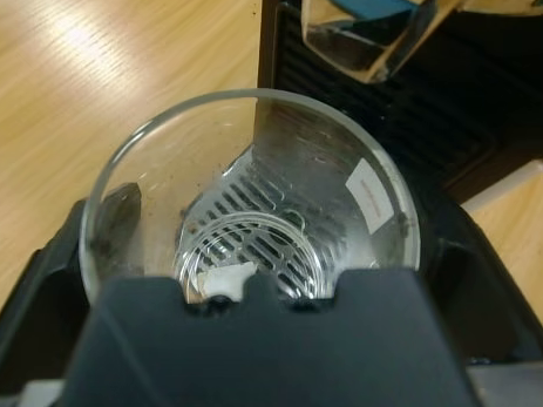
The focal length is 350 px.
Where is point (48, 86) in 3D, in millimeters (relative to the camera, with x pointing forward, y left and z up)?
(211, 141, 74)

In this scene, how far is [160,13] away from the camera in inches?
9.62

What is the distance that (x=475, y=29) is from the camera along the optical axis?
0.07m

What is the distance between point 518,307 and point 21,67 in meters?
0.28

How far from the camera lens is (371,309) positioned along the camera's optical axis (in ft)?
0.17

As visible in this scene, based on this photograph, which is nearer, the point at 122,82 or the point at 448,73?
the point at 448,73

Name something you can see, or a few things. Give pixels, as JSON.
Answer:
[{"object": "glass", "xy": [246, 198]}]

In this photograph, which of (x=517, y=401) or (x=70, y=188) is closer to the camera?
(x=517, y=401)

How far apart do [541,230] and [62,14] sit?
336 millimetres

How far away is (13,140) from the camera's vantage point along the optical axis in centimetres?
19.4

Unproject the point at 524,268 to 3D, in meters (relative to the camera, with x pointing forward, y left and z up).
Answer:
(0.196, -0.136, -0.035)

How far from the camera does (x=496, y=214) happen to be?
0.681 ft

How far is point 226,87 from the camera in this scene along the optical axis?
8.83 inches

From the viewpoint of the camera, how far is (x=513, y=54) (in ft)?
0.23

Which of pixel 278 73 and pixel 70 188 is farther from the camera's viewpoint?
pixel 70 188

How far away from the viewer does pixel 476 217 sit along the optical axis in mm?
205

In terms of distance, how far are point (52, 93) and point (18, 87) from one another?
22 millimetres

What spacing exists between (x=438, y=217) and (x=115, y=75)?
210mm
